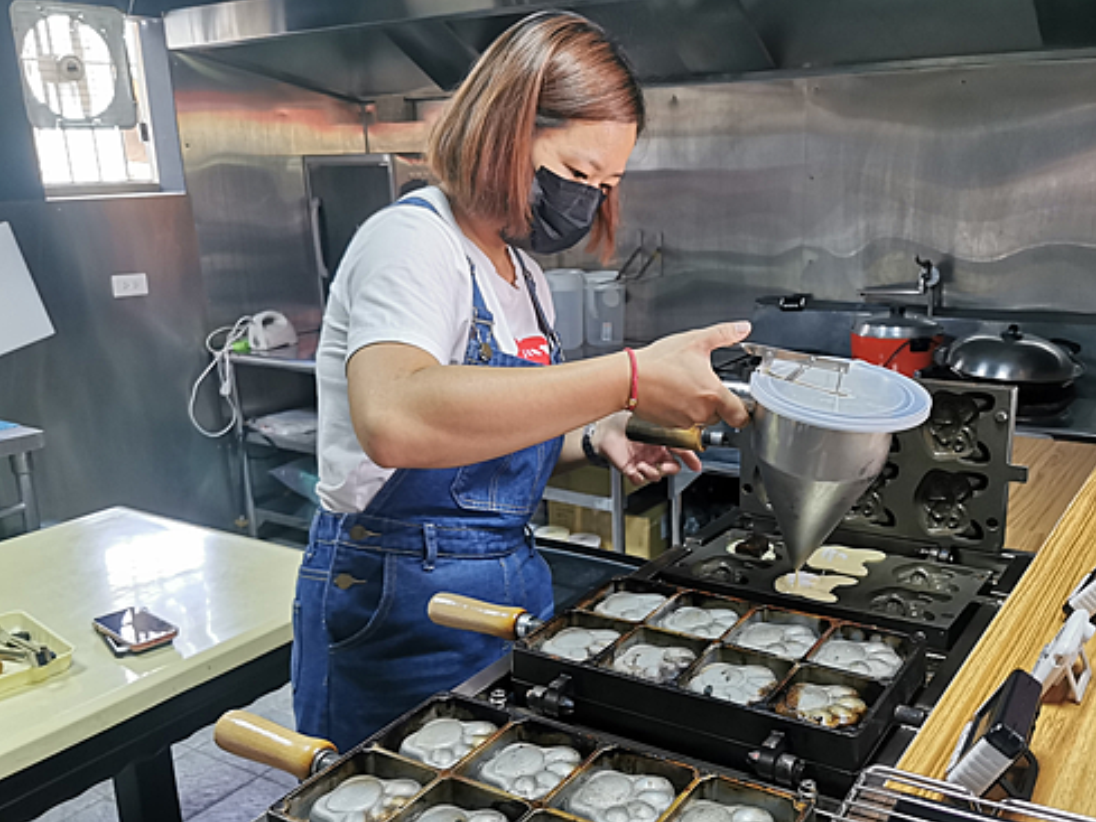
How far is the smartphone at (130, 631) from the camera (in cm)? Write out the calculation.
Edge pixels: (108, 646), (174, 624)
Actual size parallel to the image plane ≈ 13.4 cm
Size in the image = √((174 - 108)² + (646 - 624)²) = 70 px
Focal length ≈ 990 px
Distance = focal length · actual size / size in the image = 990 · 13.4 / 70 = 189.5 cm
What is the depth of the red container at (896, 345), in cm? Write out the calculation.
Edge pixels: (850, 342), (941, 342)
Actual size parallel to the image plane ≈ 31.4 cm
Size in the image = 941 - 850 = 91 px
Distance = focal length · actual size / size in the image = 990 · 31.4 / 91 = 341.6 cm
